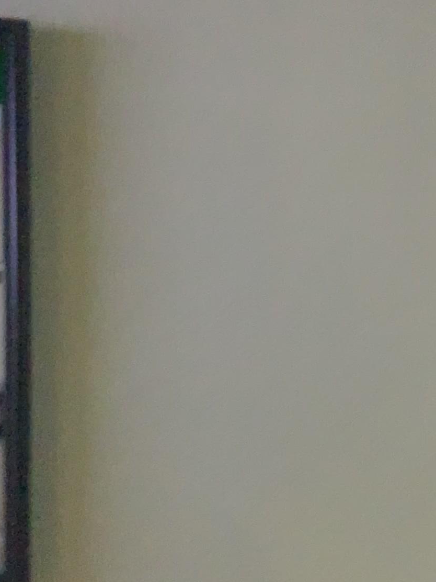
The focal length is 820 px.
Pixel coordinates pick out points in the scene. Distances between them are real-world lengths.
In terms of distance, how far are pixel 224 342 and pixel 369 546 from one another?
1.99 ft

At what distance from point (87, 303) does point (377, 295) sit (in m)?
0.66

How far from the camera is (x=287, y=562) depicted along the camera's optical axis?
1.84m

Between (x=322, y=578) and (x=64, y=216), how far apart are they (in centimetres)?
100

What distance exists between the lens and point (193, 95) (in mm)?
1728

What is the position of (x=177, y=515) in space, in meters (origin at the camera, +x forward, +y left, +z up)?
(1.77, 0.09, -0.49)

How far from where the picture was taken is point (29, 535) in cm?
169

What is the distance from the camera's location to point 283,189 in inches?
70.5

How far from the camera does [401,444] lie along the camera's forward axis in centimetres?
190

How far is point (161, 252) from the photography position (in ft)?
5.68

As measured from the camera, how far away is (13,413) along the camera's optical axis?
1.65 m

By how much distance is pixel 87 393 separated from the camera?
170 cm

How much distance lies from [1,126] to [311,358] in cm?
81

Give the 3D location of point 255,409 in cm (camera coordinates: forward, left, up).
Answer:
(180, -8, -26)

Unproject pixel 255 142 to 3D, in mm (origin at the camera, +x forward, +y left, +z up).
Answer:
(1767, -82, 318)

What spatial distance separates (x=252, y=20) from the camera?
5.73 ft
